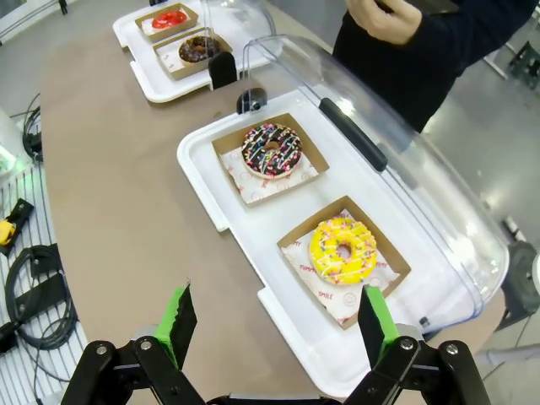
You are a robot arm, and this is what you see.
| far object the yellow donut at pixel <343, 250> vs the spot at pixel <428, 382> | The yellow donut at pixel <343, 250>. |
| the spot at pixel <467, 235> depth value | 24.5cm. |
| the spot at pixel <94, 149> depth | 50.5cm. |
